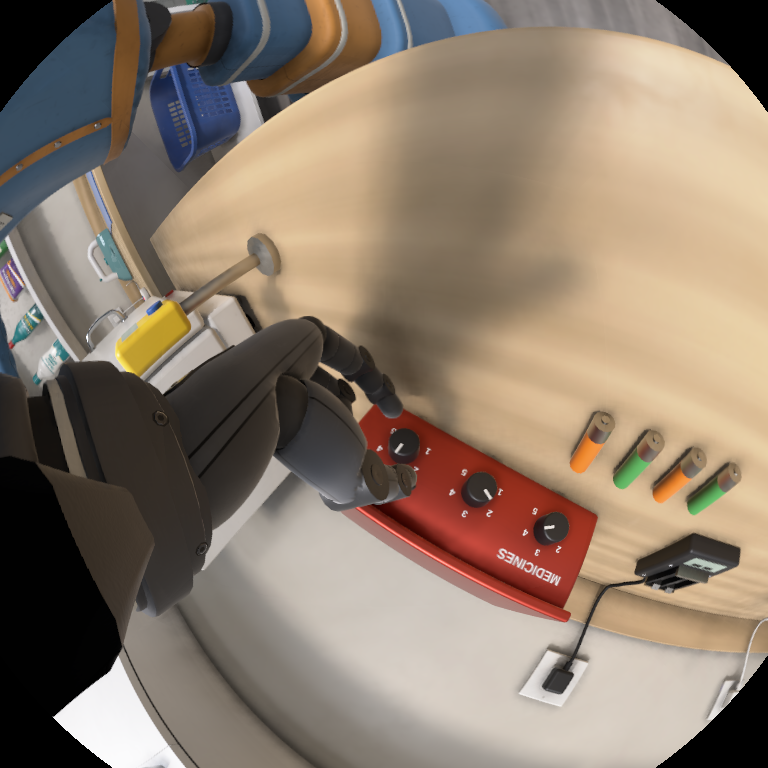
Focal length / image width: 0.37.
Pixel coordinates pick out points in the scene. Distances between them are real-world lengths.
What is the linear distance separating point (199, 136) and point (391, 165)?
1252 mm

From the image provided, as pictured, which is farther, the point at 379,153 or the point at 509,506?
the point at 509,506

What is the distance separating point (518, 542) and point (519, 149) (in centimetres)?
24.1

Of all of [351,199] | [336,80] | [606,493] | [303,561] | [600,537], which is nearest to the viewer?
[336,80]

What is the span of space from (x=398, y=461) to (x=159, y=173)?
68.83 inches

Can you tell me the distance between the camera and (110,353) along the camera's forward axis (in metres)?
0.27

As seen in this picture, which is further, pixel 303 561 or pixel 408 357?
pixel 303 561

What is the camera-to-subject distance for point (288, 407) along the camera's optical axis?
0.08m

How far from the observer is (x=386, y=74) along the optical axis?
6.8 centimetres

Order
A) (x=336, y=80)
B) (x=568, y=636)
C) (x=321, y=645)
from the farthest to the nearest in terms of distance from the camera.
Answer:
(x=321, y=645) > (x=568, y=636) > (x=336, y=80)

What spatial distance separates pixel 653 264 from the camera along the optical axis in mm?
65

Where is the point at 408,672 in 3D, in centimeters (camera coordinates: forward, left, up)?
(27.0, -3.7, -44.0)

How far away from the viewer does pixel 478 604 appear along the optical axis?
0.33 metres

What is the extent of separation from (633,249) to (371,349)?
189 mm

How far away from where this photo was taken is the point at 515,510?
19.4cm

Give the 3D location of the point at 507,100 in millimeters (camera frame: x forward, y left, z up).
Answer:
(57, -44, 101)

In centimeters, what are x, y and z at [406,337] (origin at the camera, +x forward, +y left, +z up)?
(18.9, -1.5, 3.1)

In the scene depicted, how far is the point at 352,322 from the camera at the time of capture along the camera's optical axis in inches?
8.43

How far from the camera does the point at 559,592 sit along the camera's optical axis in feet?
0.48

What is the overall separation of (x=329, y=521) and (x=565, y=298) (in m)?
0.53

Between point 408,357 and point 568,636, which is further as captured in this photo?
point 568,636

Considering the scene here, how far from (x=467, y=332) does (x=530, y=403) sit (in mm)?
60

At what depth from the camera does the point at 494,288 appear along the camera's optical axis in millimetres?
123
